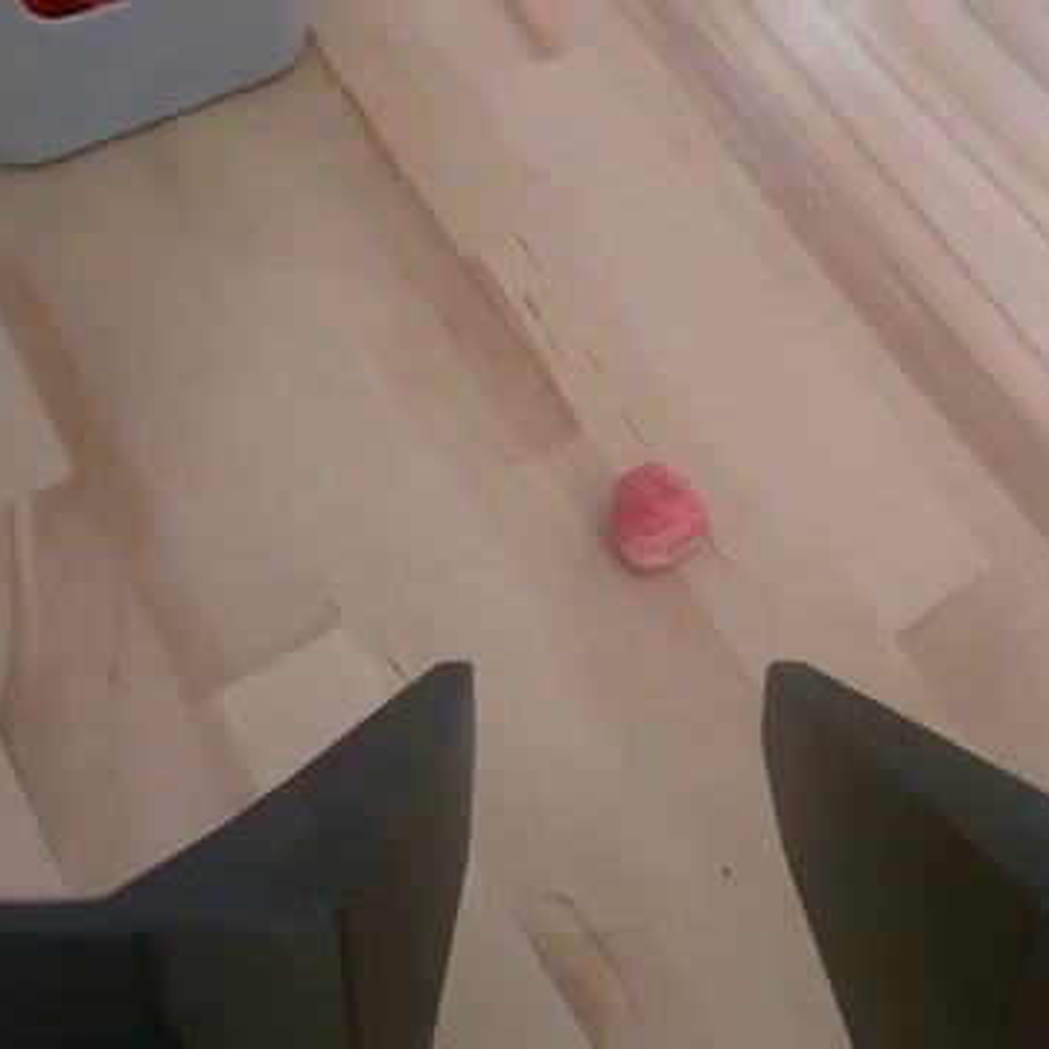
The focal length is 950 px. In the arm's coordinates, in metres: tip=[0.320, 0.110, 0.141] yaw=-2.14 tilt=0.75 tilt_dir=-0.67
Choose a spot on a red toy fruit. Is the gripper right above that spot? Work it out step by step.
Red toy fruit: at (657, 514)
Where the gripper would land: (532, 814)
Offset right in the picture ≈ 0.035 m
Offset up in the picture ≈ 0.081 m
Picture right, in the arm's axes = (cos(yaw), sin(yaw)) = (cos(-2.14), sin(-2.14)) = (-0.539, -0.842)
Picture up, in the arm's axes = (-sin(yaw), cos(yaw)) = (0.842, -0.539)
Move = offset right · picture right + offset up · picture up = 0.035 · (-0.539, -0.842) + 0.081 · (0.842, -0.539) = (0.049, -0.073) m
Target = tip + move = (0.320, 0.110) + (0.049, -0.073) = (0.369, 0.037) m
Length of the move = √(0.049² + (-0.073)²) = 0.088 m
Lined up (within 0.02 m)? 0.088 ≥ 0.02, so no
